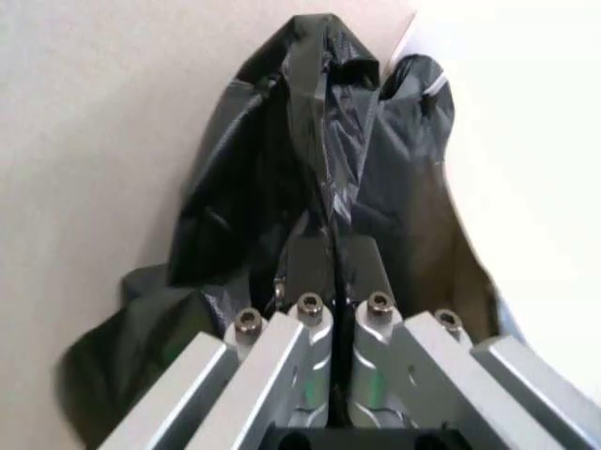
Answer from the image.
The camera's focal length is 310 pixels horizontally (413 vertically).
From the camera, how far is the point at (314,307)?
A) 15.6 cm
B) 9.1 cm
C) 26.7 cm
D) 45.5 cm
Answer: B
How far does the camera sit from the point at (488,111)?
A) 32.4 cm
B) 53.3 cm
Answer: A
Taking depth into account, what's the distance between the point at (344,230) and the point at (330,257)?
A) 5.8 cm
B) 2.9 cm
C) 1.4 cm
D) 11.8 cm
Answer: C
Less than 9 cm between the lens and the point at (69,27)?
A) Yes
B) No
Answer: B
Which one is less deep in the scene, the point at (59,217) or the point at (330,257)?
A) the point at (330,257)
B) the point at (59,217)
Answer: A
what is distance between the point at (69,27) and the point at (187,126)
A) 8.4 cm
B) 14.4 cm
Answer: A
